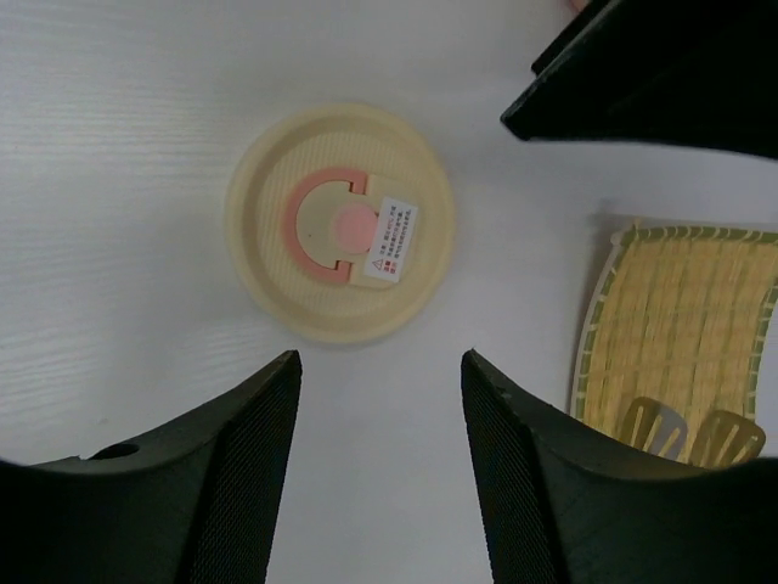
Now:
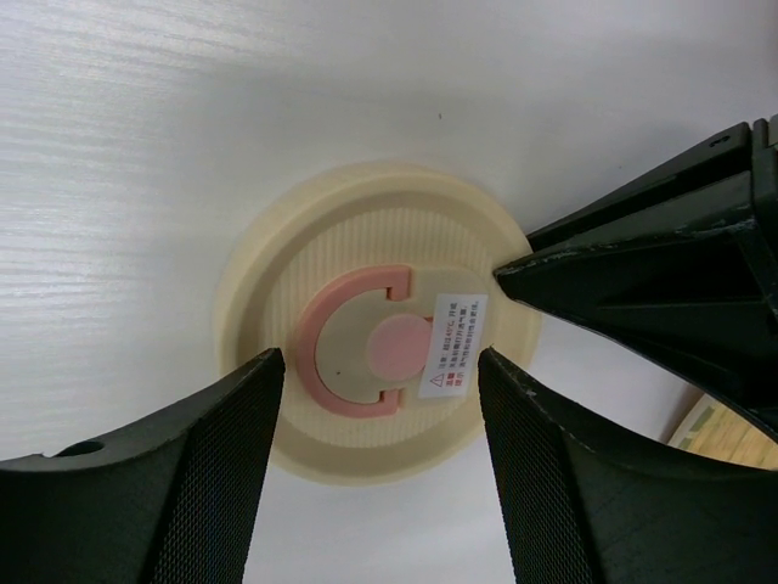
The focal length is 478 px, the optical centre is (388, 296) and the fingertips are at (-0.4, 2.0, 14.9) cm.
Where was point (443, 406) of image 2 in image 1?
[381, 289]
